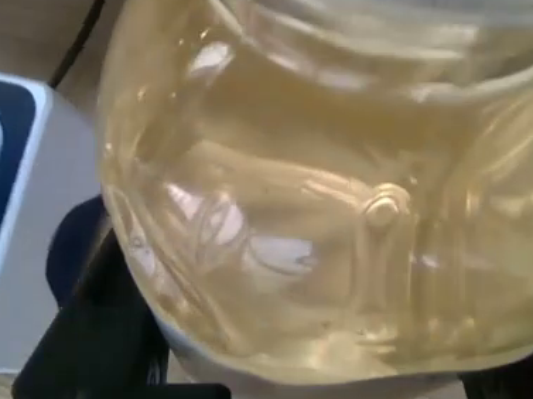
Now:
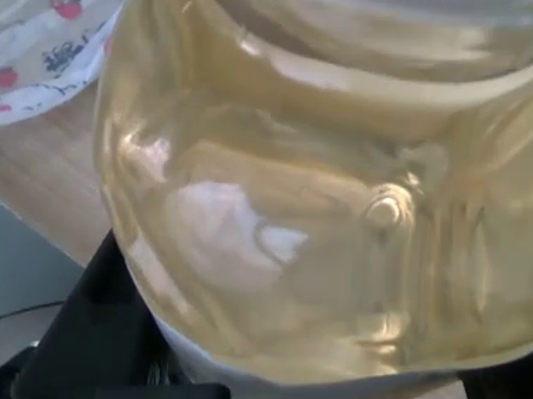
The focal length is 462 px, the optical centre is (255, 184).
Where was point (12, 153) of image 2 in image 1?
out of view
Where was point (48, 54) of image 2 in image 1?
out of view
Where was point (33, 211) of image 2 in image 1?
out of view
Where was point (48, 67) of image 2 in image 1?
out of view
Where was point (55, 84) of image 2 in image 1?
out of view
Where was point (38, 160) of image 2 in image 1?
out of view
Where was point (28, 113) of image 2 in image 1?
out of view
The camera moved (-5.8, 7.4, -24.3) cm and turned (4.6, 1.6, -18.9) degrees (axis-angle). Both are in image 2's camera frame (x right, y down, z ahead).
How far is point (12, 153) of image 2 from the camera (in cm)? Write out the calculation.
Same point in image 1: out of view, so can't triangulate
Depth ≈ 43.9 cm
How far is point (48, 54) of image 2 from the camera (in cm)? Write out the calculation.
Same point in image 1: out of view, so can't triangulate
Depth ≈ 48.6 cm
